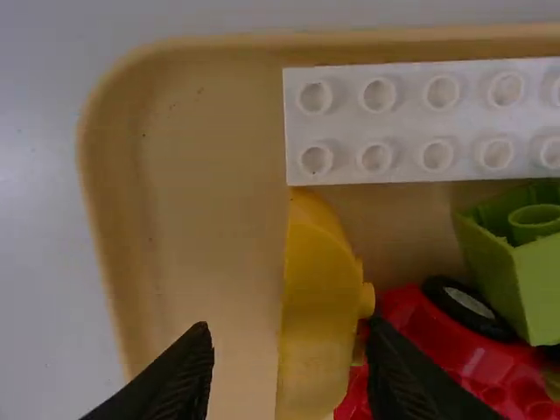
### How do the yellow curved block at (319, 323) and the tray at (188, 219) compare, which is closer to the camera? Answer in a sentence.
Of the yellow curved block at (319, 323) and the tray at (188, 219), the shallower in depth is the yellow curved block.

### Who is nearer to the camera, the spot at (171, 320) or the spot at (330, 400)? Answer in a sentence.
Between the spot at (171, 320) and the spot at (330, 400), the one more in the foreground is the spot at (330, 400).

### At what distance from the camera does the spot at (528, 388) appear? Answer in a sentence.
The camera depth at the spot at (528, 388) is 0.097 meters.

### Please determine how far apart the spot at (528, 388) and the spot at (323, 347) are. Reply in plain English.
Straight-line distance, the spot at (528, 388) to the spot at (323, 347): 0.061 meters.

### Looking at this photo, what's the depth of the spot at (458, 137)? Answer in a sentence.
The camera depth at the spot at (458, 137) is 0.090 meters.

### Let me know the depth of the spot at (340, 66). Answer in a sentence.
The distance from the camera to the spot at (340, 66) is 0.089 meters.

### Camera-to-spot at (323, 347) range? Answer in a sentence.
The spot at (323, 347) lies at roughly 0.091 meters from the camera.

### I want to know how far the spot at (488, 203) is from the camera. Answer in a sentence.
In this image, the depth of the spot at (488, 203) is roughly 0.105 meters.

